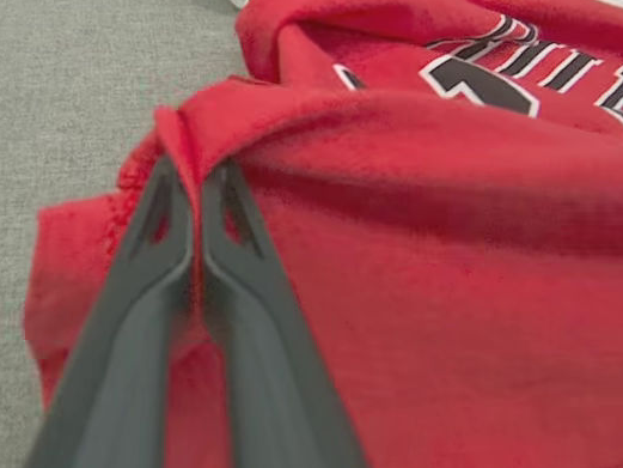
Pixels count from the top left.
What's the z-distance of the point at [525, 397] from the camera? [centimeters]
Seen from the camera, the point at [525, 397] lies at a depth of 16.6 centimeters.
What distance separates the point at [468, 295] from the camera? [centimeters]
From where the picture was taken, the point at [468, 295] is about 16.1 centimeters away.
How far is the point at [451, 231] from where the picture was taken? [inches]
Along the camera's viewing axis, the point at [451, 231] is 6.3 inches out.
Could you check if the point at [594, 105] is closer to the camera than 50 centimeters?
yes
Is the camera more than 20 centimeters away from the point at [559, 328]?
no
